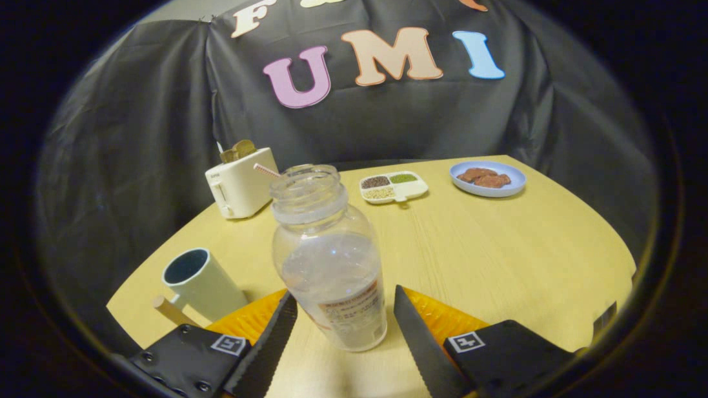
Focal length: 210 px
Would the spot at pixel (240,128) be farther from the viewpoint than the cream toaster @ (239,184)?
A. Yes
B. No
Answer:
A
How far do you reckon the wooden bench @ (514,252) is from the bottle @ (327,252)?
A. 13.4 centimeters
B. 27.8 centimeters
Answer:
B
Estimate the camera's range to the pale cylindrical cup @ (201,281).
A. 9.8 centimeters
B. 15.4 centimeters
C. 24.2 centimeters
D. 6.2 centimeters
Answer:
B
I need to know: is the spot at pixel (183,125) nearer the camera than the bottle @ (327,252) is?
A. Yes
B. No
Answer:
B
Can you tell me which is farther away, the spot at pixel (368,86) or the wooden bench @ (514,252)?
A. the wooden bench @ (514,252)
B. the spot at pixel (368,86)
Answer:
B
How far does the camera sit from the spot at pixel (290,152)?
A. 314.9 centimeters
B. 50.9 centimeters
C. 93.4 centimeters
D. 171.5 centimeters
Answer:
C
